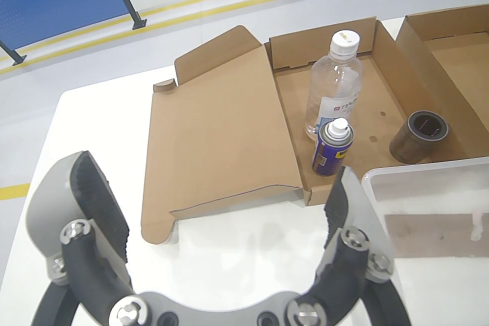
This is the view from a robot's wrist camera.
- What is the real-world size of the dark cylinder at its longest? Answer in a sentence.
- In real life, the dark cylinder is about 0.081 meters long.
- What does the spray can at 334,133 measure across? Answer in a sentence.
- The true width of the spray can at 334,133 is 0.038 meters.
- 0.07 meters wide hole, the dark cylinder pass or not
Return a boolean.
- True
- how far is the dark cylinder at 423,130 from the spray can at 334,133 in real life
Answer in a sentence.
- The real-world distance between the spray can at 334,133 and the dark cylinder at 423,130 is approximately 0.151 meters.
